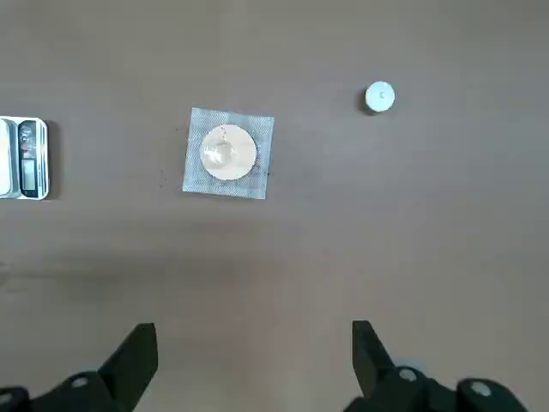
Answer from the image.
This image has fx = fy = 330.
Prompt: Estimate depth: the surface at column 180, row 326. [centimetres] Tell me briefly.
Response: Approximately 66.1 centimetres.

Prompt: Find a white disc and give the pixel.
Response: column 228, row 153

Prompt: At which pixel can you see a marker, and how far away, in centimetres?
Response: There isn't a marker in this view.

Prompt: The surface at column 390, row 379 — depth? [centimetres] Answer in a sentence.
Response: That's 10.1 centimetres.

